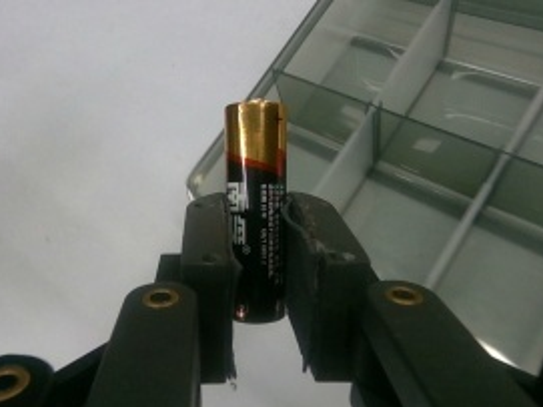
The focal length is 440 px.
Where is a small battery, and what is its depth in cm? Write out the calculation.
Location: (255, 117)
Edges: (231, 211), (279, 211)
Apparent size = 279 - 231 = 48 px
Physical size ≈ 1.0 cm
Distance from the camera = focal length · physical size / apparent size = 440 · 1.0 / 48 = 9.2 cm
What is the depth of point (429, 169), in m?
0.182
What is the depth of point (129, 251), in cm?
22.6
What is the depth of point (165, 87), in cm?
26.3
